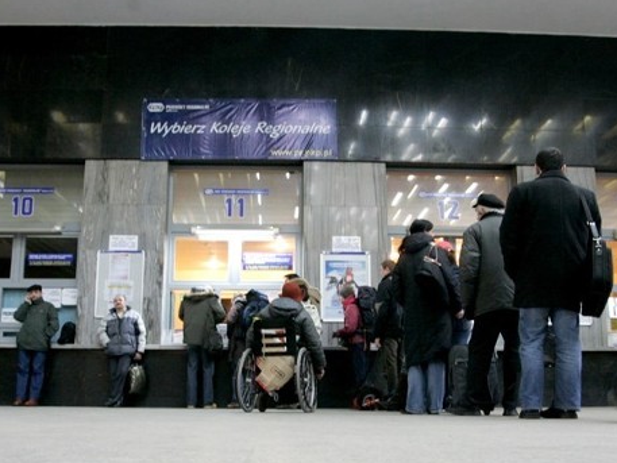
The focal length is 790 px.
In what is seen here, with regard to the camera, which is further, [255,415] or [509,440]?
[255,415]

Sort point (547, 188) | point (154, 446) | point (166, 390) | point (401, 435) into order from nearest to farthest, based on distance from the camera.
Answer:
point (154, 446), point (401, 435), point (547, 188), point (166, 390)

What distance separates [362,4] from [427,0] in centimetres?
95

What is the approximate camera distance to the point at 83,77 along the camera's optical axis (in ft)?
39.6

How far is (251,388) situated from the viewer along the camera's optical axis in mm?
8310

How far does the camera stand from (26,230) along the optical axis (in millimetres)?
11888

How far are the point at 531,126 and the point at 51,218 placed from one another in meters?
7.31

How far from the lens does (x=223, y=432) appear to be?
409 cm

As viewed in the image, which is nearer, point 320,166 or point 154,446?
point 154,446

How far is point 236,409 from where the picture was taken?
367 inches

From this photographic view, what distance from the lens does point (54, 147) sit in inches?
467

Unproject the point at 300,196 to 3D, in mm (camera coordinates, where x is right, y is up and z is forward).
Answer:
(-118, 522, 11840)

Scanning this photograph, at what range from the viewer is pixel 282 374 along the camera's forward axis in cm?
785

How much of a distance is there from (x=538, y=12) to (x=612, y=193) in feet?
9.82

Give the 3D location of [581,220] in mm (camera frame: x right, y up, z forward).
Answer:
(1868, 74, 5359)

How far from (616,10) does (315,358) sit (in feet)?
24.4

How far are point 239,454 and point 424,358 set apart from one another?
4.31 m

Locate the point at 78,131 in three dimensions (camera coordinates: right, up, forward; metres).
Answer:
(-3.37, 1.47, 11.83)

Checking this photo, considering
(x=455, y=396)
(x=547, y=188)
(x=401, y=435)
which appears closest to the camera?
(x=401, y=435)

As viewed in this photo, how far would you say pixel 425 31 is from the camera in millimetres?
12341

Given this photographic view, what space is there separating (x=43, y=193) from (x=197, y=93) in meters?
2.74

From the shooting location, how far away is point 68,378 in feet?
36.3

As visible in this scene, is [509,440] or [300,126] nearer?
[509,440]
